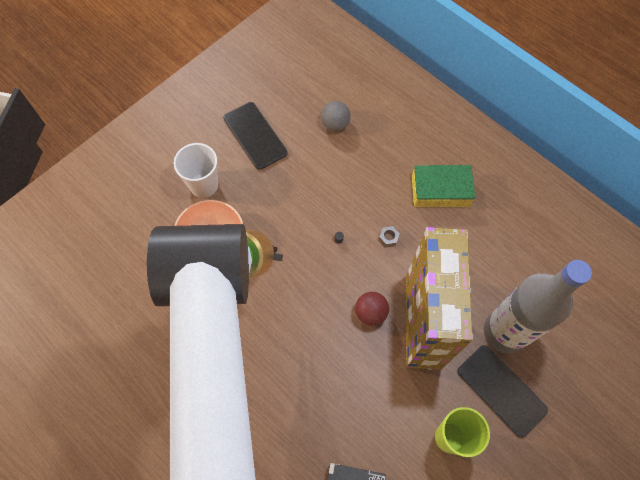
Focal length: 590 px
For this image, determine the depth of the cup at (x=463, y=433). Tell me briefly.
It's roughly 928 mm from the lens.
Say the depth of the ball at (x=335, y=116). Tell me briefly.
1103 mm from the camera.
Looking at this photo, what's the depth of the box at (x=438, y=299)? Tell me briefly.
I'd estimate 799 mm.
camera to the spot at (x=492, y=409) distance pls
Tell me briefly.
I'd estimate 946 mm.
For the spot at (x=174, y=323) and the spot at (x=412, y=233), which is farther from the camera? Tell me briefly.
I think the spot at (x=412, y=233).
